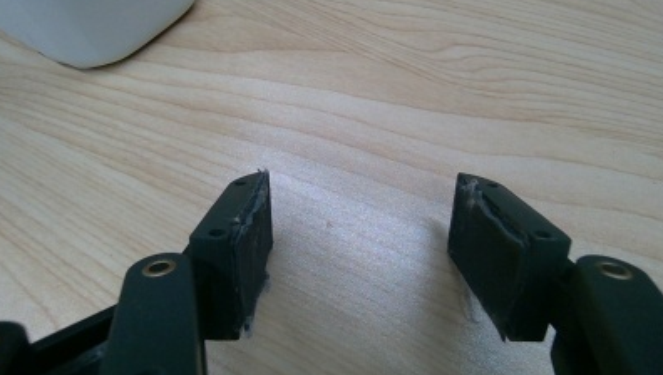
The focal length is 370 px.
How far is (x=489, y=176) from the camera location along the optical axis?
12.0cm

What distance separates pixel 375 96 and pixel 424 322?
8.1 centimetres

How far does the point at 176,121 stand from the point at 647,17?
20.6 centimetres

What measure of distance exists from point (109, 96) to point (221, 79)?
4.2cm

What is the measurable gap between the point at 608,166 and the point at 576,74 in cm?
4.4

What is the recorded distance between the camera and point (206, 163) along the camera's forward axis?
0.401 feet

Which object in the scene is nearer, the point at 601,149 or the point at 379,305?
the point at 379,305

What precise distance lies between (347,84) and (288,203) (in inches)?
2.15

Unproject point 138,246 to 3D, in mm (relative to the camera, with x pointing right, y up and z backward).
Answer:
(-58, -18, -108)

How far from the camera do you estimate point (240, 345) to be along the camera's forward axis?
95 millimetres

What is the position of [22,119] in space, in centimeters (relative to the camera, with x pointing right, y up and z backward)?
(-11.2, 2.5, -13.1)

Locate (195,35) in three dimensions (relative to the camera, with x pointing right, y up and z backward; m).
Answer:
(-0.058, 0.064, -0.154)

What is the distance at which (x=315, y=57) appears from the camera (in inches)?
5.80

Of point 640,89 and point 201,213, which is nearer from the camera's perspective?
point 201,213

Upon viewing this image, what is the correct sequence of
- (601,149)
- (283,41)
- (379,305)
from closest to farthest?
(379,305), (601,149), (283,41)

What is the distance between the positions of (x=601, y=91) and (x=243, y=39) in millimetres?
144

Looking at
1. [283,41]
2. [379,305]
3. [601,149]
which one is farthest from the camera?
[283,41]

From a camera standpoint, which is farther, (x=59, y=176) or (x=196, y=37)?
(x=196, y=37)

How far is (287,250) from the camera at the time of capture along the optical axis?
107 millimetres

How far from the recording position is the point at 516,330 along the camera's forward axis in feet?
0.23

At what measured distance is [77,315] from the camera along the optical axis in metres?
0.10

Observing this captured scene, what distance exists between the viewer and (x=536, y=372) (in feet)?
0.30

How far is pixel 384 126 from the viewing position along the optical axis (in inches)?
5.13
